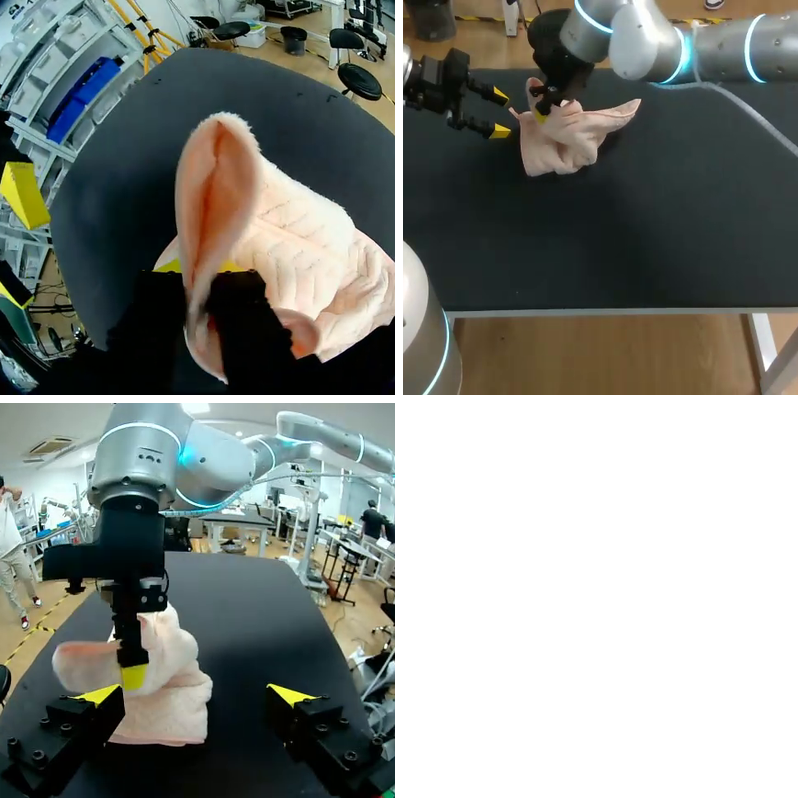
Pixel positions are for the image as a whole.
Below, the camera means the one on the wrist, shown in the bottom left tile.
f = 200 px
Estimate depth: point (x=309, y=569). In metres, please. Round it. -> 2.26 m
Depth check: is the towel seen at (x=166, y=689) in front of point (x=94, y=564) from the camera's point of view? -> No
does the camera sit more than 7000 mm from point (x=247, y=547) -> No
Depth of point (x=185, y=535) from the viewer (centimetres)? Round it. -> 189 cm
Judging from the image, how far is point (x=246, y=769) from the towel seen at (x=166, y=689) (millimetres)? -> 156 mm
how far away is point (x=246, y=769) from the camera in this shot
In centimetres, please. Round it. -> 17 cm
